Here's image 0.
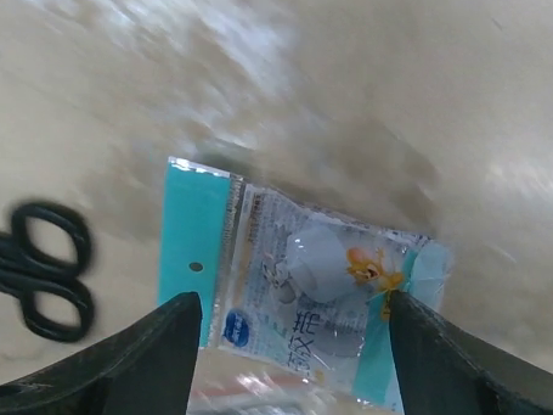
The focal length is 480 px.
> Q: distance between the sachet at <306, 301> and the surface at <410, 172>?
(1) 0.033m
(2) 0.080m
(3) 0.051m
3
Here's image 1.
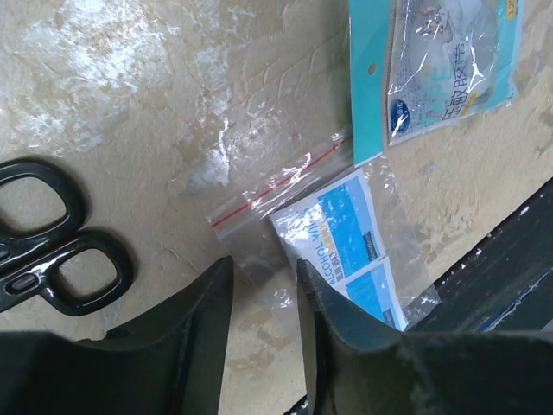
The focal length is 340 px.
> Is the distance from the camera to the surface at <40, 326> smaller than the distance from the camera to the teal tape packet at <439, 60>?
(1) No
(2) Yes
2
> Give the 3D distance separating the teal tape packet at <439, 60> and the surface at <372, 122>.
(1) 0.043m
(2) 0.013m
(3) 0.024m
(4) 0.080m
1
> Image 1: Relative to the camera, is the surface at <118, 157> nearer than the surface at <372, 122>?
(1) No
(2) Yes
2
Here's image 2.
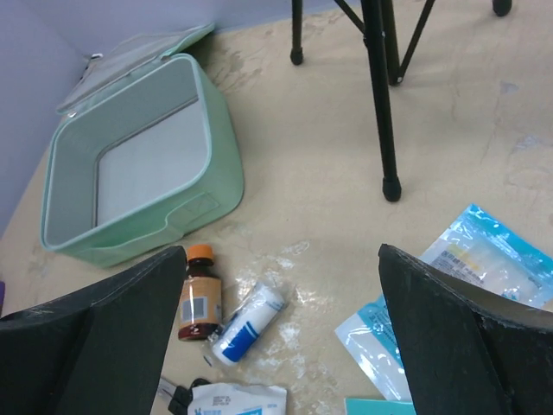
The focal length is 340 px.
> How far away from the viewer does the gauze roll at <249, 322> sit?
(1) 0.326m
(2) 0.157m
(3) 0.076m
1
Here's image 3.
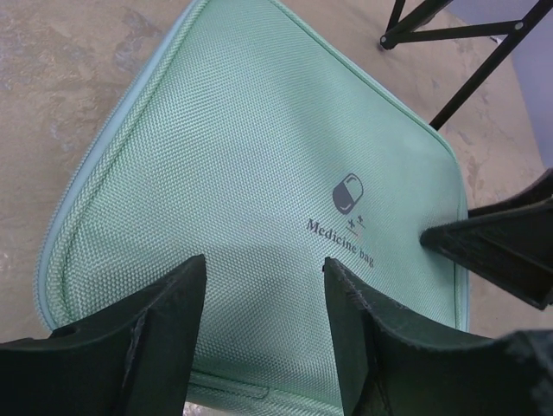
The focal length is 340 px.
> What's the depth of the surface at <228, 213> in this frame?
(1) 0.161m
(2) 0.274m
1
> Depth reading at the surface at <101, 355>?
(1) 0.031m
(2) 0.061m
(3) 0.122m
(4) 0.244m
2
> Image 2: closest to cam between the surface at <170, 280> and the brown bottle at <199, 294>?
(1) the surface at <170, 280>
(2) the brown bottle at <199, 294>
1
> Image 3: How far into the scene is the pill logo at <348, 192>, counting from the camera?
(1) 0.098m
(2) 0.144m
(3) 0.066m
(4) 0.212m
4
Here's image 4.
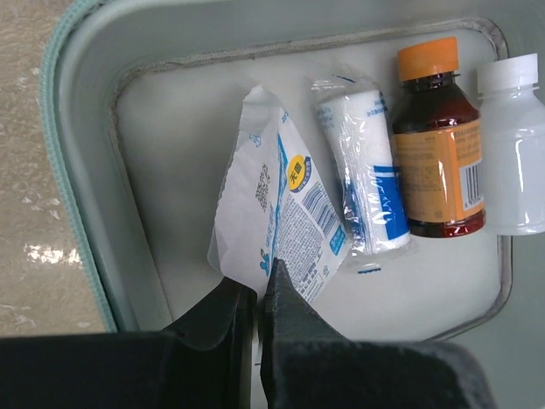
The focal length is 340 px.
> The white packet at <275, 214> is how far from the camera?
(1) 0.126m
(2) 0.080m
1
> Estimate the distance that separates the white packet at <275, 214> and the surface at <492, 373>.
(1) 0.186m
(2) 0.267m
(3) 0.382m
1
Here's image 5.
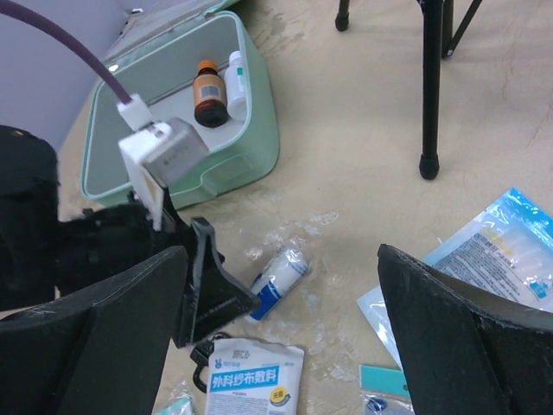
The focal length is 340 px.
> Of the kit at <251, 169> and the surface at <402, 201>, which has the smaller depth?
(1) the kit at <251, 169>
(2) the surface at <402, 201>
2
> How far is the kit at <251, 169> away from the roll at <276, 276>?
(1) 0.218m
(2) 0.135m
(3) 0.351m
2
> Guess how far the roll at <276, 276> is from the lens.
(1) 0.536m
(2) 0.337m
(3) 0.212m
2
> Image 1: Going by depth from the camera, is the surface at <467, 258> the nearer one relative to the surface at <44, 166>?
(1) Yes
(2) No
2
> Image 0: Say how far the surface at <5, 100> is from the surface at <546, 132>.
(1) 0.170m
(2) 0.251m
1
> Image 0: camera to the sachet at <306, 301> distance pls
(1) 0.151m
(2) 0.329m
1
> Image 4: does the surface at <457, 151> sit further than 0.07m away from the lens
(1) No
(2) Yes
2
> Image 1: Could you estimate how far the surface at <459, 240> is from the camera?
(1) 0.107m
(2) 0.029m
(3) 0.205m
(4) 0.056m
3
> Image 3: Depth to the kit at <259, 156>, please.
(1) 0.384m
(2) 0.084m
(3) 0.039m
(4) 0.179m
4
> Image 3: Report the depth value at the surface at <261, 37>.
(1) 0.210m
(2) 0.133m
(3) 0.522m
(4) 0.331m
1
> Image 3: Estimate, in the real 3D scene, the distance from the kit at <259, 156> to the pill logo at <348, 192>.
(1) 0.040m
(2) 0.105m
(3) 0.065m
3
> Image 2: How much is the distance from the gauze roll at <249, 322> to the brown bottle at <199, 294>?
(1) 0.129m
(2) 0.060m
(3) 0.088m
2
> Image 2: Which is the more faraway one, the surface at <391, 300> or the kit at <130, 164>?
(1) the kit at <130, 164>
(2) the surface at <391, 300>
1
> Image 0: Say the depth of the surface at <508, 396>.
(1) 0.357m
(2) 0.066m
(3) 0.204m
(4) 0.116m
2
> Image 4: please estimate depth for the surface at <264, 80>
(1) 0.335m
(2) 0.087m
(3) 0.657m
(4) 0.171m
4
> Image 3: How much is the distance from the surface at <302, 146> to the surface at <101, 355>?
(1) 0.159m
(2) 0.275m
1
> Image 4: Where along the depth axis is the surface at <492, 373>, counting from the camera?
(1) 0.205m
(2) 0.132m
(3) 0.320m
1
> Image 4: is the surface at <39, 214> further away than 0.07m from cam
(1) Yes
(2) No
1
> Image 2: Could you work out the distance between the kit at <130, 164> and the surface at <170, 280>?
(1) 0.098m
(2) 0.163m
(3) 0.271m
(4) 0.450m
4
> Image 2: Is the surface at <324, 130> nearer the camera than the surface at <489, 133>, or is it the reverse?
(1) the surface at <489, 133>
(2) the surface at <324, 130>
1
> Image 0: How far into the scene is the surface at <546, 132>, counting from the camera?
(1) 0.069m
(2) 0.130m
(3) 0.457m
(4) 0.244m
2
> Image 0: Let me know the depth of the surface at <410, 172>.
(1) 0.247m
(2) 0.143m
2
